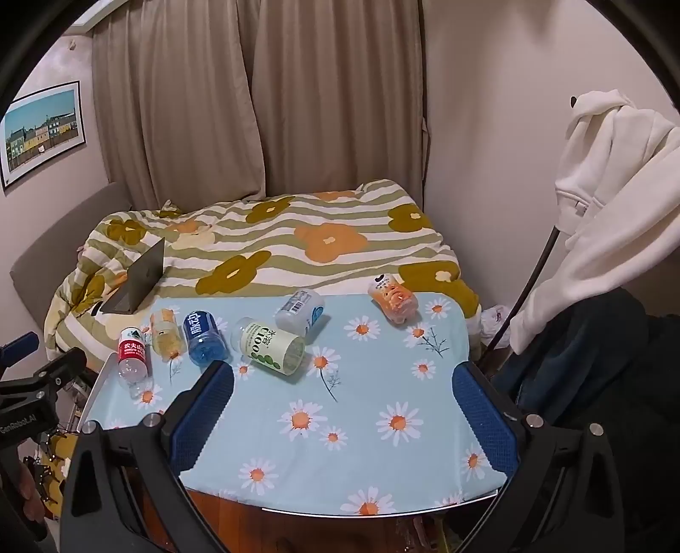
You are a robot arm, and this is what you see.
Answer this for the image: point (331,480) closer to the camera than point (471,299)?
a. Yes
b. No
a
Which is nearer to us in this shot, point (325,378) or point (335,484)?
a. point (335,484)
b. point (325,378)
a
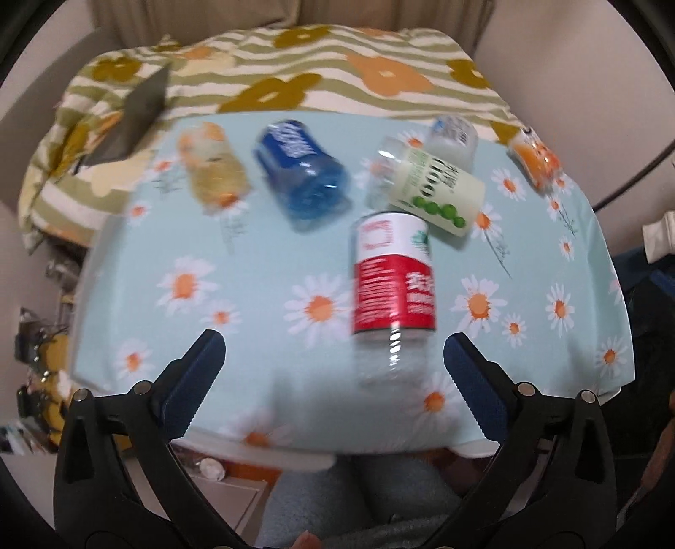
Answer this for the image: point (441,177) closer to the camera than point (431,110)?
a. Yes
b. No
a
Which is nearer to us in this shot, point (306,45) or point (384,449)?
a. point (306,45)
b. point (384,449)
b
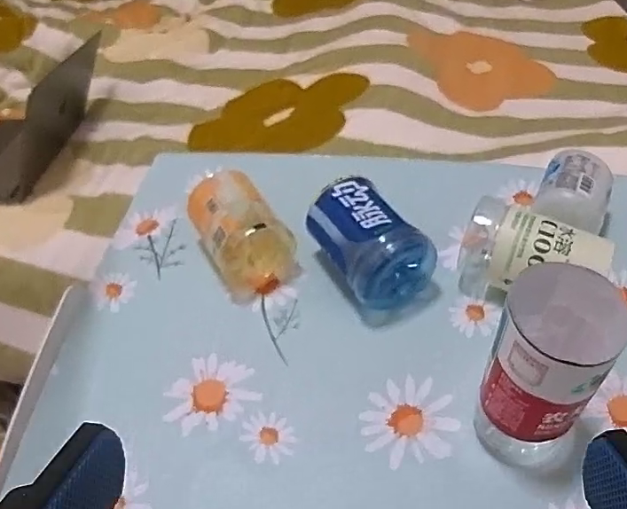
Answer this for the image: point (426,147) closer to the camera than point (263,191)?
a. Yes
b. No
b
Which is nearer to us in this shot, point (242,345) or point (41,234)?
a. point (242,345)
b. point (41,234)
a
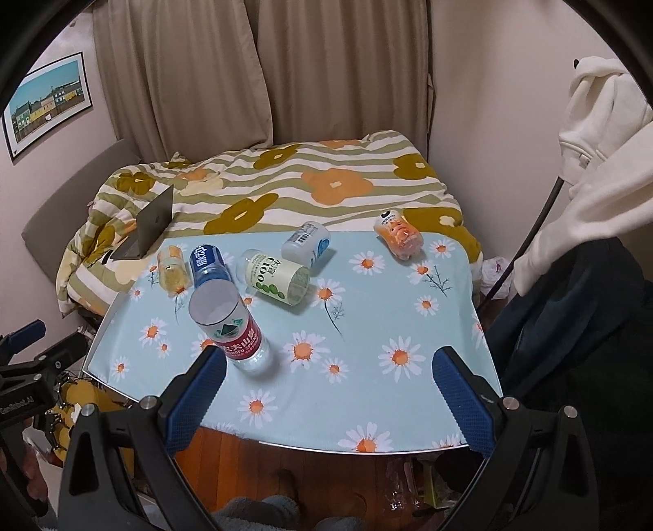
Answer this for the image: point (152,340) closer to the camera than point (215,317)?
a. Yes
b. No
b
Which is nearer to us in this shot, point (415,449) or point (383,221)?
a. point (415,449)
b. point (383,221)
a
